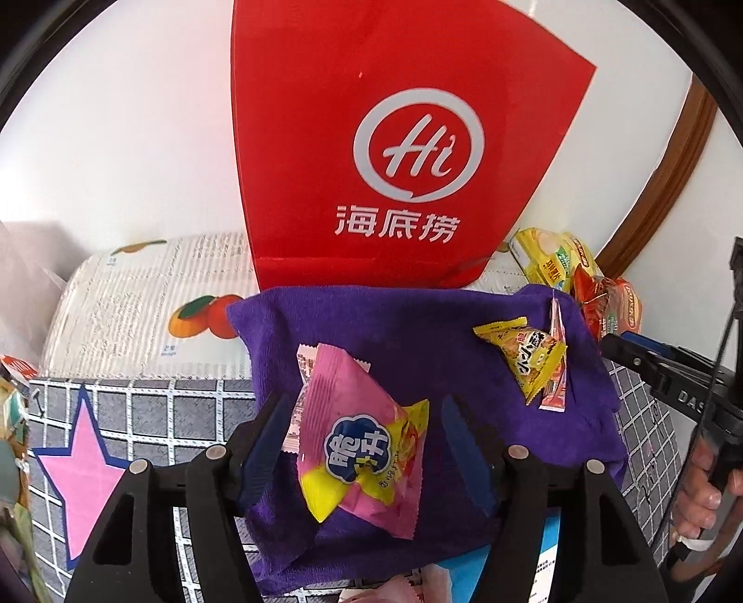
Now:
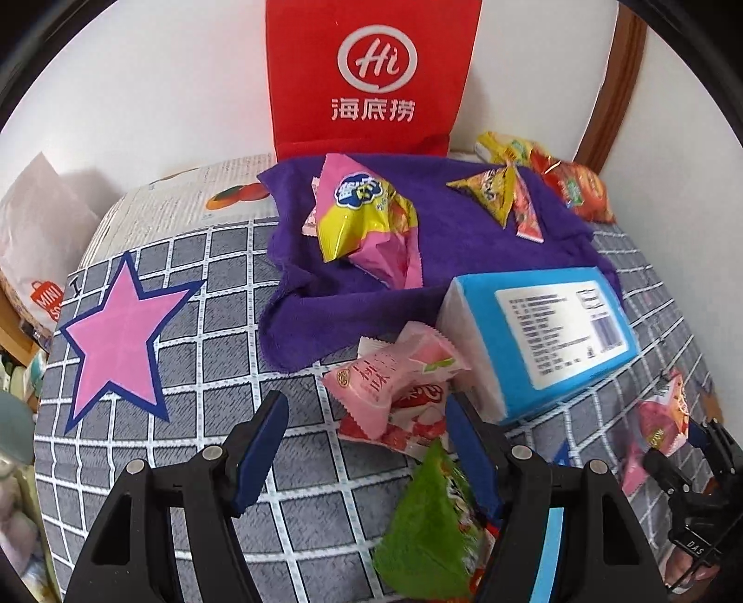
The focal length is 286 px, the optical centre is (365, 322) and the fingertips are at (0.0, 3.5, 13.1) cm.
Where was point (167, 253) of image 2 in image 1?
[126, 411]
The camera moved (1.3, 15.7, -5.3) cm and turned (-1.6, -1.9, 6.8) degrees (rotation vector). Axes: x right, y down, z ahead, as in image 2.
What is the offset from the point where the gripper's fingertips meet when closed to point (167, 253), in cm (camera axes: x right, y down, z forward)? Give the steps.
In image 1: (126, 411)
Lens distortion: too large to triangulate
Depth by eye ≈ 22.3 cm
Right of the camera ≈ -19.3 cm
Down from the camera ≈ -6.7 cm
Offset = (right, down, depth) − fingertips = (-19.3, -6.7, 22.3) − (0.0, 3.5, 13.1) = (-19.3, -10.2, 9.2) cm
Would closing now pinch that exact spot? no
